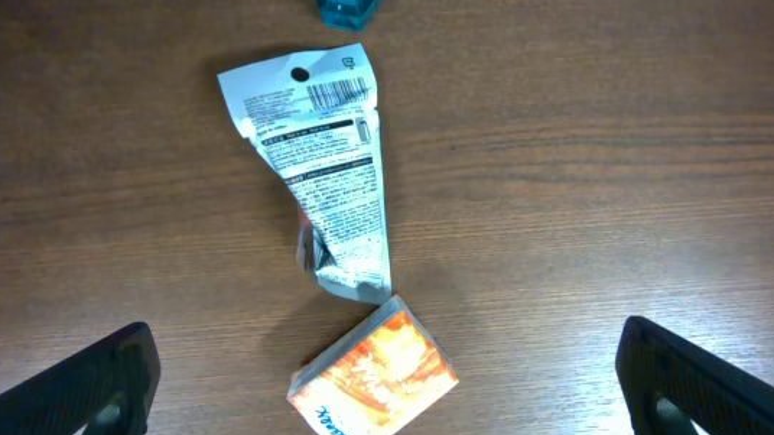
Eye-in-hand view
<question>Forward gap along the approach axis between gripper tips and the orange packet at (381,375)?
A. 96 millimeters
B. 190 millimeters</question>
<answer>A. 96 millimeters</answer>
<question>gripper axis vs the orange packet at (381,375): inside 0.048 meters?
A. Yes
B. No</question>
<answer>B. No</answer>
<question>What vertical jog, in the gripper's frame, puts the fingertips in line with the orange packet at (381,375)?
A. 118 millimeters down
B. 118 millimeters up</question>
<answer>A. 118 millimeters down</answer>
